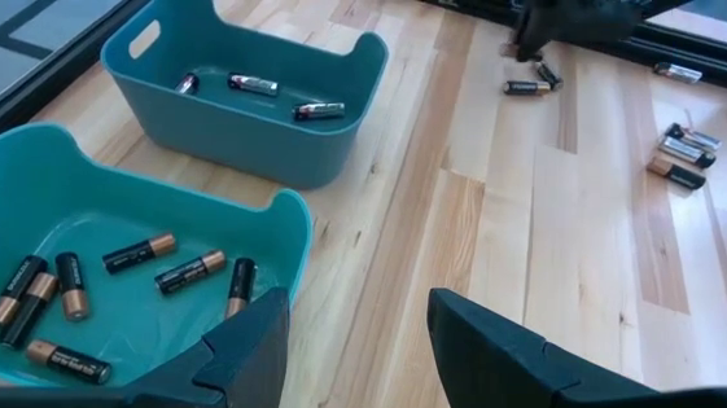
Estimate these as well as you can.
remaining stroke from the fingertips to the teal bin seen at (232, 127) ... 22.1 cm
the teal bin seen at (232, 127) left-right relation to gripper ... left
gripper-frame vertical shift to the teal bin seen at (232, 127) ... up 2.6 cm
